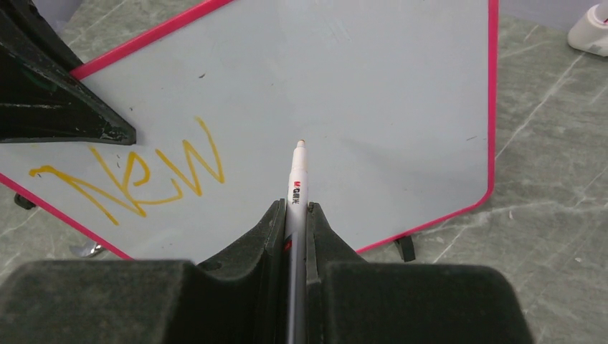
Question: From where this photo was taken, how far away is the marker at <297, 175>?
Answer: around 5.9 inches

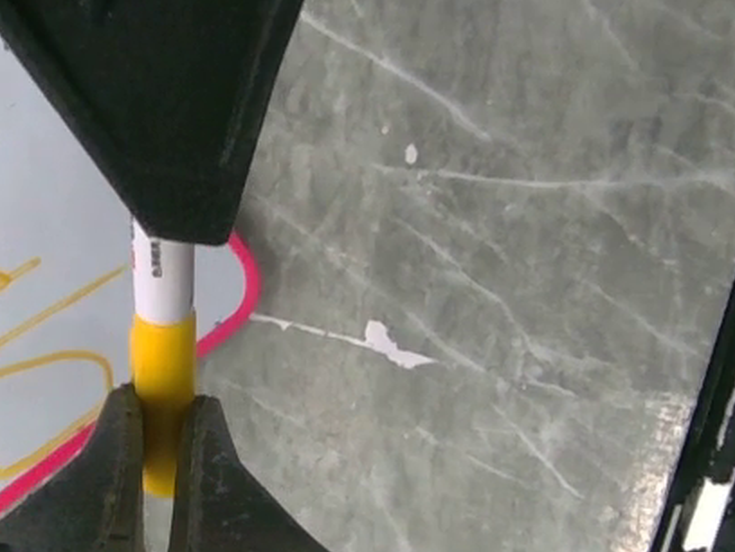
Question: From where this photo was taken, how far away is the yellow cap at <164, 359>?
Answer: around 5.1 inches

